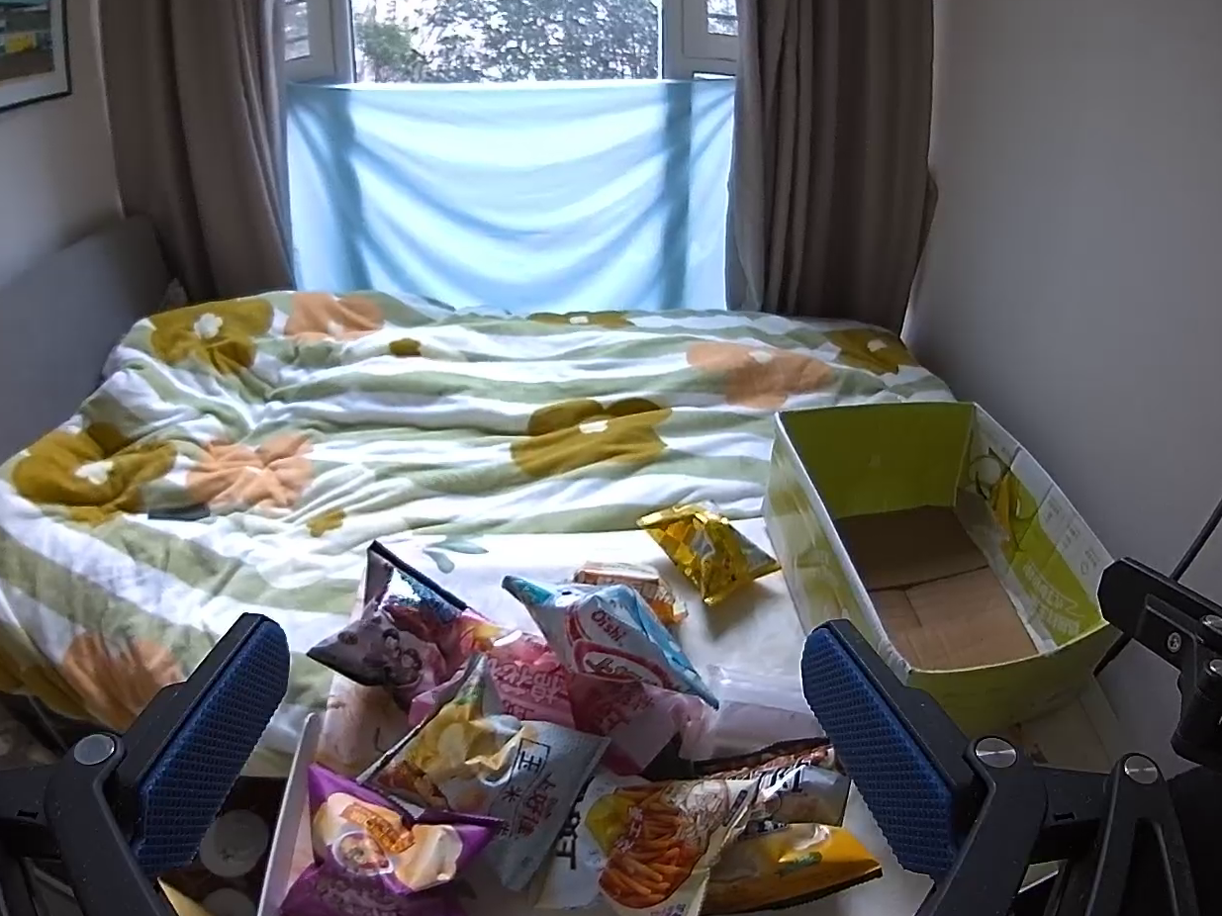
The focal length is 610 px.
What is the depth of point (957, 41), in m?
0.970
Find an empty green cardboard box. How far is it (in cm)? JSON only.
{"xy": [936, 556], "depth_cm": 56.0}
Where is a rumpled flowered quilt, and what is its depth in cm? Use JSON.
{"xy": [402, 427], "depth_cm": 113.4}
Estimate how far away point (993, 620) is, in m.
0.471
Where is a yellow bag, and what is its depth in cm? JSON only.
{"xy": [708, 551], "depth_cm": 53.0}
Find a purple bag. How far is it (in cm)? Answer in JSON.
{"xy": [382, 882], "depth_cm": 25.3}
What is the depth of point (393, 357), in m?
1.264
